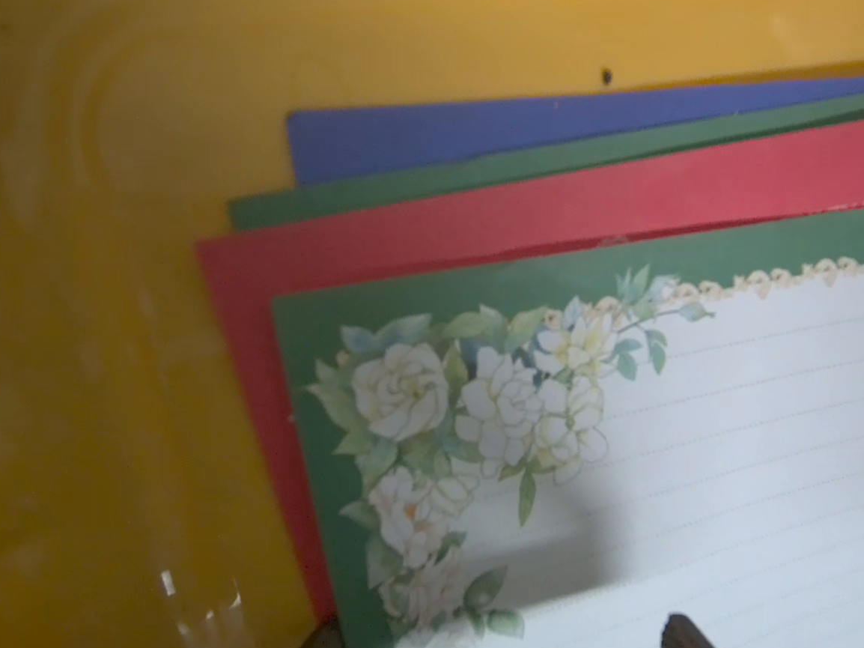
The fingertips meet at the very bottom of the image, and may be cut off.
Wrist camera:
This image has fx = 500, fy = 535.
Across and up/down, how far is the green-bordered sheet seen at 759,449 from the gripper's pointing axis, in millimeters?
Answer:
The gripper should go 55 millimeters to the right and 21 millimeters up.
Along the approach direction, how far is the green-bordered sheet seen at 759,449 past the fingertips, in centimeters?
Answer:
2.6 centimeters along the approach axis.
